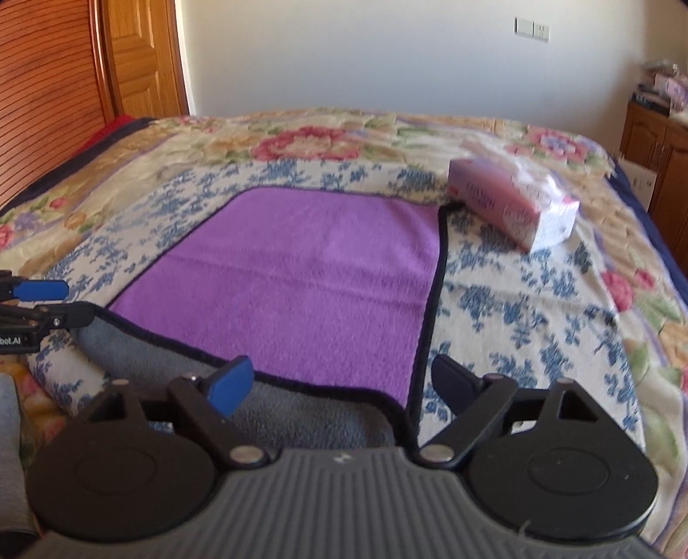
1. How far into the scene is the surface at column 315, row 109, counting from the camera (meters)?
About 0.878 m.
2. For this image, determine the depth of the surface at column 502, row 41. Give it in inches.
About 42.3 in.
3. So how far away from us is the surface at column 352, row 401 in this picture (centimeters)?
About 17.7 cm.
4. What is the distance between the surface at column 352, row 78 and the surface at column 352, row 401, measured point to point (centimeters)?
About 166.7 cm.
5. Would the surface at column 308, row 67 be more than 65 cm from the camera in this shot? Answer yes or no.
Yes.
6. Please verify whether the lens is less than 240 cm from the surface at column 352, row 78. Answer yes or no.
Yes.
